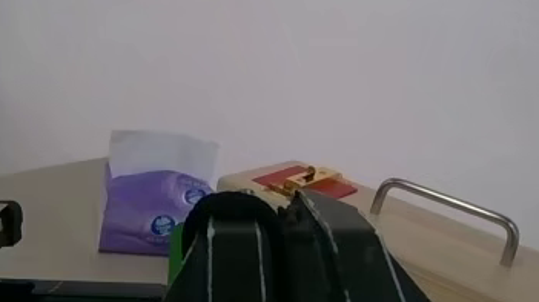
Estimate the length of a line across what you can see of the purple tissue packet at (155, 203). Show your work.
Physical span ≈ 7.9 cm
Endpoints: (151, 254), (159, 170)
Span in pixels = √((159 − 151)² + (254 − 170)²) = 84 px
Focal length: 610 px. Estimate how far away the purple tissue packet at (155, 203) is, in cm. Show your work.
Distance = focal length × physical span ÷ span in pixels = 610 × 7.9 ÷ 84 = 57.4 cm
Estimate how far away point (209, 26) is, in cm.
83.2
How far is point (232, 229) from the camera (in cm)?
7.9
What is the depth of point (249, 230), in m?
0.079
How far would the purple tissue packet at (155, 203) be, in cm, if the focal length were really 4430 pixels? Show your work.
Distance = focal length × physical span ÷ span in pixels = 4430 × 7.9 ÷ 84 = 416.6 cm
